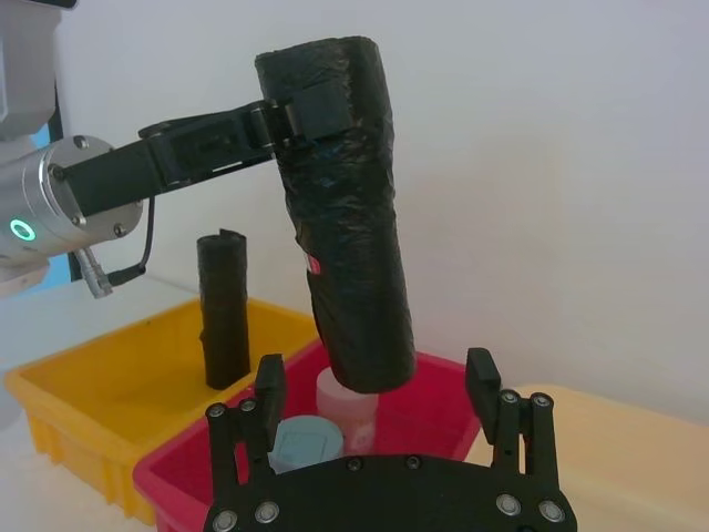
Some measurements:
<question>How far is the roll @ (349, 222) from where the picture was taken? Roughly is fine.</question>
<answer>Looks like 18 cm.</answer>
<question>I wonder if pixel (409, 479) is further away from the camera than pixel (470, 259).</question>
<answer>No.</answer>
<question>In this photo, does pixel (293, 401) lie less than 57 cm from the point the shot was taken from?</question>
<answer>Yes.</answer>
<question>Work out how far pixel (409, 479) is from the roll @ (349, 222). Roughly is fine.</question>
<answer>It comes to 10 cm.</answer>
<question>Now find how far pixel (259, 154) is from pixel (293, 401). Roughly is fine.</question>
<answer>It comes to 29 cm.</answer>
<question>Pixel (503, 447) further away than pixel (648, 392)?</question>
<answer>No.</answer>
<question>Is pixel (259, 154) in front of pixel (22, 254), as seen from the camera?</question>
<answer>Yes.</answer>
